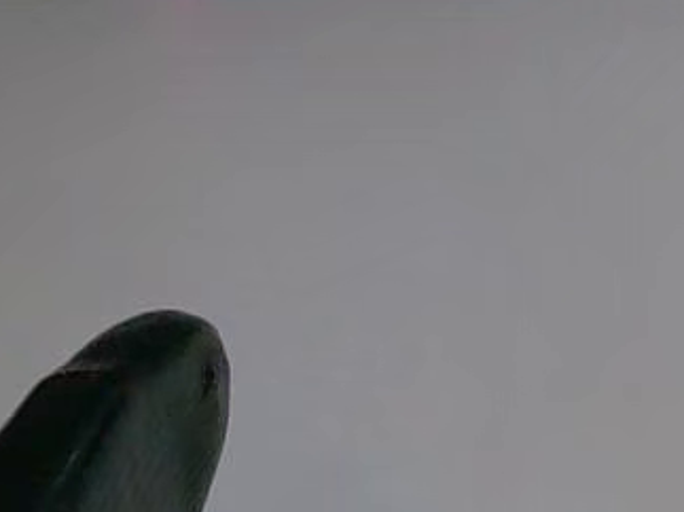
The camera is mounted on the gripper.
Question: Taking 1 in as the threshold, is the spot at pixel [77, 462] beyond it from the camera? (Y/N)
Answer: Y.

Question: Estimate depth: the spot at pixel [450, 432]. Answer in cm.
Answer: 24.7 cm.

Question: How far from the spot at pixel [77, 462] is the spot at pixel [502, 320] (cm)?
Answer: 23.0 cm.

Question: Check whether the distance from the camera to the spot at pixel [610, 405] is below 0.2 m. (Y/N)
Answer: N.

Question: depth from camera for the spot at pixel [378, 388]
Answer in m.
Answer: 0.267 m.

